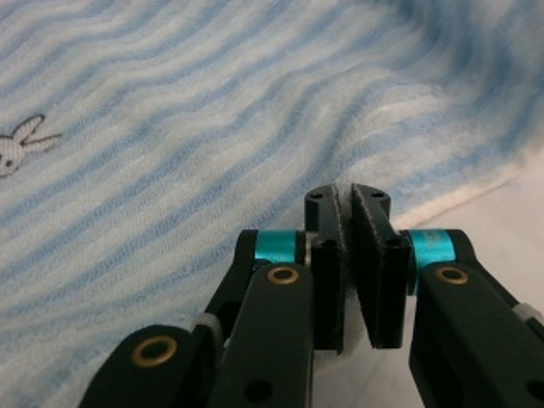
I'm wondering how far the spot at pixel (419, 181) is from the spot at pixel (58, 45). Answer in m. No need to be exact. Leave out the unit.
0.16
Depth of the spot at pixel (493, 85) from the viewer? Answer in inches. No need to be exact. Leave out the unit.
5
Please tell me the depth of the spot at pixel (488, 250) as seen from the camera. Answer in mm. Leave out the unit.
115
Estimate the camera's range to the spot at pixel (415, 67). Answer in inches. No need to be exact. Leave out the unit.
6
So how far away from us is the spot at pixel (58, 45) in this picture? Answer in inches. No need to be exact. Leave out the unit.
7
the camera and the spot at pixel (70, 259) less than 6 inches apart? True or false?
true
